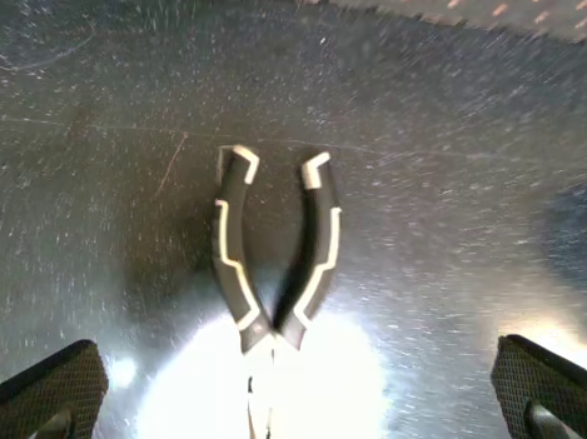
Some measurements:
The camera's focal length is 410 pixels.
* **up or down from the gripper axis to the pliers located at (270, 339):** down
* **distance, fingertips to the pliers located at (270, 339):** 0.09 m
